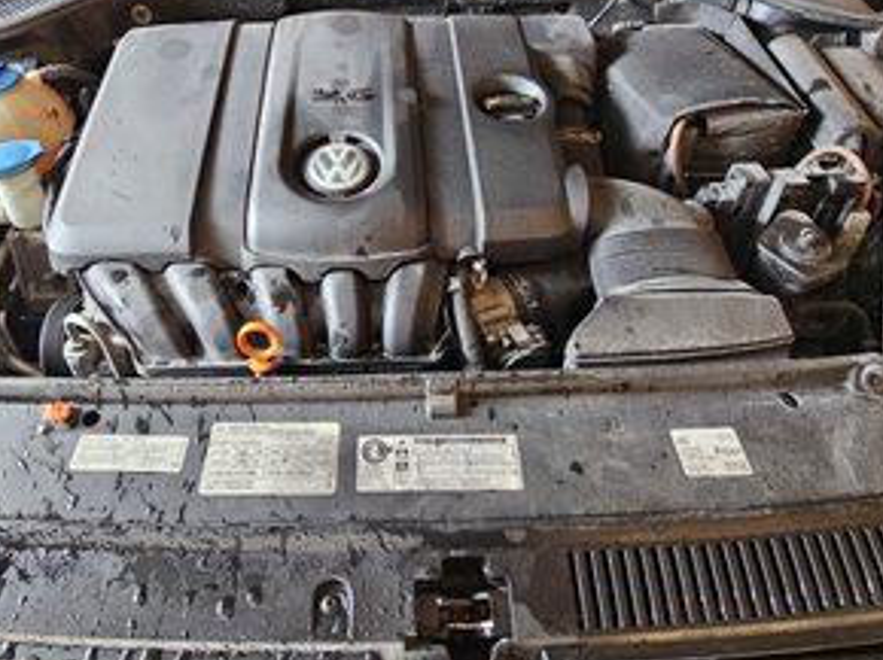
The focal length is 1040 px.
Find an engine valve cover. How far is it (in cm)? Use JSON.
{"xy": [321, 147], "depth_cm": 123.4}
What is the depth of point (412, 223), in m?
1.165
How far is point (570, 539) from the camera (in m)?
0.972
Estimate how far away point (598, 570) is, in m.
0.956
